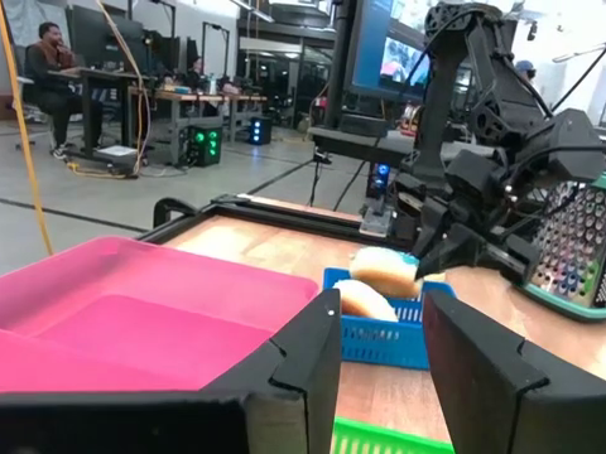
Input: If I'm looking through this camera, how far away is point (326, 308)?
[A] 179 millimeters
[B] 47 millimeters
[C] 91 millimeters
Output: C
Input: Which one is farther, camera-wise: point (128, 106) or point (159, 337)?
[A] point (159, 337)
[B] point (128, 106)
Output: B
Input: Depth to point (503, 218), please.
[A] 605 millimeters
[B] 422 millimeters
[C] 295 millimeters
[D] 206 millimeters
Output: B
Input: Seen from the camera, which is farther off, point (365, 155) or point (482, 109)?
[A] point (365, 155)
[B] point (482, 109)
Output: A
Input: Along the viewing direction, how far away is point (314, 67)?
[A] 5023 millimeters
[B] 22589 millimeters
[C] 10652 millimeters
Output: A
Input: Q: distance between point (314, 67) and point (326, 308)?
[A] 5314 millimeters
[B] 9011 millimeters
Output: A
